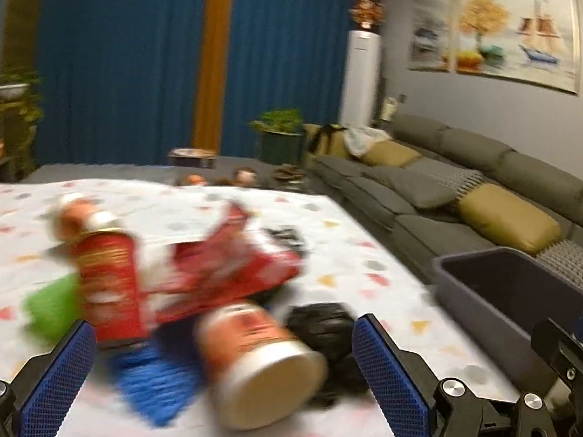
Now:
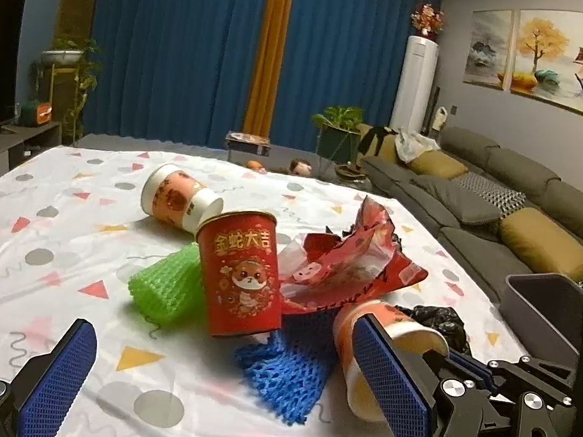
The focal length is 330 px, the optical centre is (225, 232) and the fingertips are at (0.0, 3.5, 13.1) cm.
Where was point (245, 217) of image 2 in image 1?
[97, 237]
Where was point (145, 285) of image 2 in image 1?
[39, 306]
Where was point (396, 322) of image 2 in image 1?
[238, 325]
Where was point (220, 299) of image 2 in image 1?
[88, 313]
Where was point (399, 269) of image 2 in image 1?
[257, 269]
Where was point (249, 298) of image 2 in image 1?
[105, 310]
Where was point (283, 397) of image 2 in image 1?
[150, 401]
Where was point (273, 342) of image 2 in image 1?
[143, 350]
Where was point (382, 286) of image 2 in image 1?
[241, 289]
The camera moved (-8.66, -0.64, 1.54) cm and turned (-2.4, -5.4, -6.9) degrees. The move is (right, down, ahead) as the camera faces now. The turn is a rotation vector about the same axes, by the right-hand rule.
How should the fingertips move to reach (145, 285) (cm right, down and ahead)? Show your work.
Same point in image 1: (39, 306)
Lens distortion: too large to triangulate
Estimated depth ≈ 24.6 cm
Right of the camera ≈ -6.1 cm
Down from the camera ≈ 4.1 cm
From the fingertips = (right, down, depth) − fingertips = (-6.1, 4.1, 24.6) − (0.0, 3.5, 13.1) = (-6.1, 0.6, 11.5) cm
Between the fingers? no
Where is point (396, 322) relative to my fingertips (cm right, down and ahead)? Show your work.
Same point in image 1: (238, 325)
Lens distortion: too large to triangulate
Estimated depth ≈ 18.1 cm
Right of the camera ≈ 10.7 cm
Down from the camera ≈ 5.7 cm
From the fingertips = (right, down, depth) − fingertips = (10.7, 5.7, 18.1) − (0.0, 3.5, 13.1) = (10.7, 2.2, 5.0) cm
Between the fingers? no
